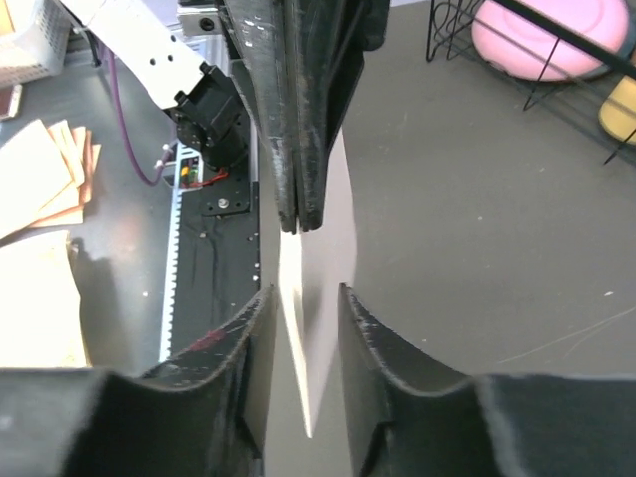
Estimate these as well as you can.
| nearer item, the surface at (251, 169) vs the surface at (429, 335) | surface at (429, 335) |
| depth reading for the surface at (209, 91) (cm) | 45.5 |
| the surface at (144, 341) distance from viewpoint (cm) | 49.3 |
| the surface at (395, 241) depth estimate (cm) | 49.6 |
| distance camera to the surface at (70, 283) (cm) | 48.9 |
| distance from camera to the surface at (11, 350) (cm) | 48.0 |
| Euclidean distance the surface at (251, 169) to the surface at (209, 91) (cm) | 14.1 |
